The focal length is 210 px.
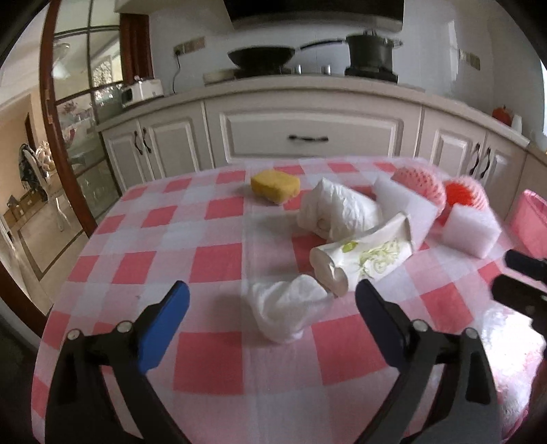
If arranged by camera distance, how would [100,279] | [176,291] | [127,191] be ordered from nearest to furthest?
[176,291], [100,279], [127,191]

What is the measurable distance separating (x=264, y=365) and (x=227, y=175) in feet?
1.181

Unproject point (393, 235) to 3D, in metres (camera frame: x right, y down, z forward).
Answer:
(0.112, 0.010, 0.174)

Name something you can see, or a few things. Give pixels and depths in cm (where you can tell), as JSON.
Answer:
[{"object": "pink-checked tablecloth", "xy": [205, 260], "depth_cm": 22.9}, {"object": "foam block", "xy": [470, 227]}, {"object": "white wad", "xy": [338, 211], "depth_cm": 19.4}, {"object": "crumpled white tissue", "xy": [287, 307], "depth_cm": 13.1}, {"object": "crushed paper cup", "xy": [365, 256], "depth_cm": 16.9}, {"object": "yellow sponge", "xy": [275, 185], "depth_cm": 29.2}]

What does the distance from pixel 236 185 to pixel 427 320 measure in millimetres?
349

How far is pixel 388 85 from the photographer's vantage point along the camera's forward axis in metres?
0.439

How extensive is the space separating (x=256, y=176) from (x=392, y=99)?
0.515 m

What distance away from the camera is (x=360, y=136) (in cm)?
58.7

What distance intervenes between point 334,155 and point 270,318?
2.077 feet

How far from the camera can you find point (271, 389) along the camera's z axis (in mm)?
119

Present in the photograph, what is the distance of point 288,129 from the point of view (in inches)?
25.29

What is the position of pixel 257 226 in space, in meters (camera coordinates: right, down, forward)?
(-0.019, 0.002, 0.272)

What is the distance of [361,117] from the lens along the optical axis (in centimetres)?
55.1

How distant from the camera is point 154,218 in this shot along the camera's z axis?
309 millimetres

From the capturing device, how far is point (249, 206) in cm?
31.2

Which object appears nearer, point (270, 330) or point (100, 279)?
point (270, 330)

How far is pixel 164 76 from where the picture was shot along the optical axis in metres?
1.075

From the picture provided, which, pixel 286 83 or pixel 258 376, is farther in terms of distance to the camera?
pixel 286 83
